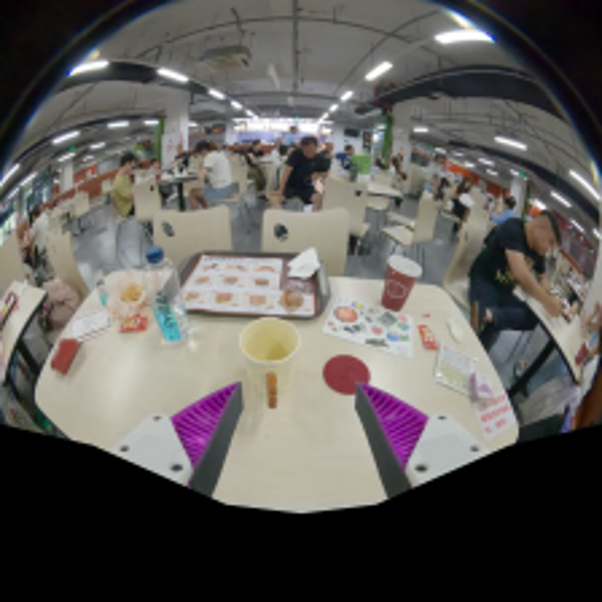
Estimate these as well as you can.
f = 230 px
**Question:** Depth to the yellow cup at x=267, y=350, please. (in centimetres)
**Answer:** approx. 40.7cm

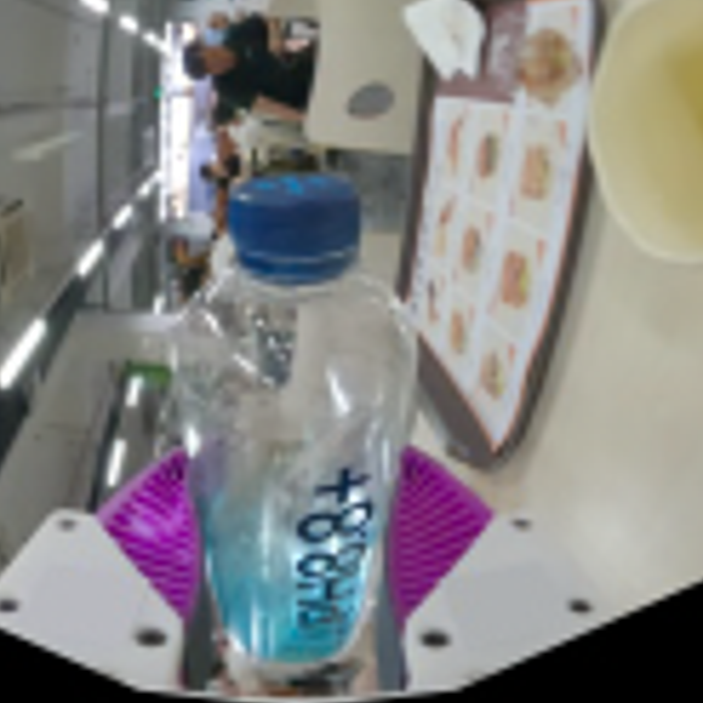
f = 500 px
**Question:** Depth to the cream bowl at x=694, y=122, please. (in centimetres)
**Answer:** approx. 15.2cm

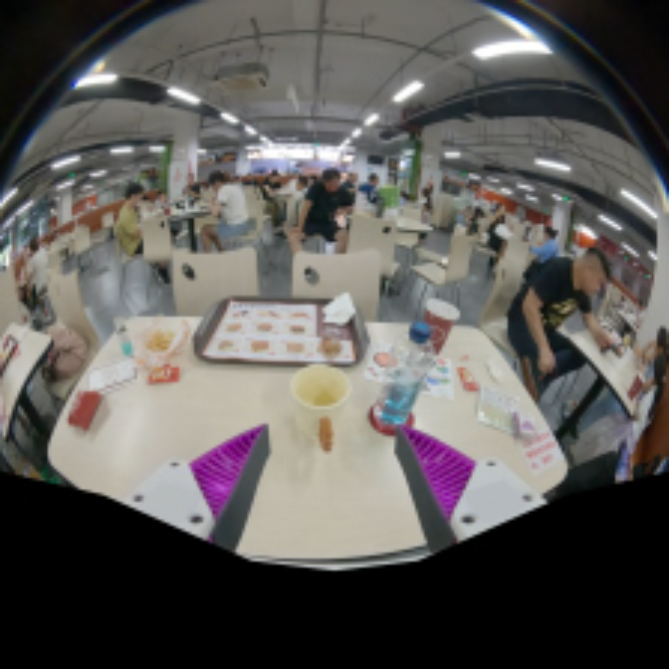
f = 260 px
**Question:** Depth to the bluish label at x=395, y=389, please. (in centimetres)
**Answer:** approx. 37.4cm

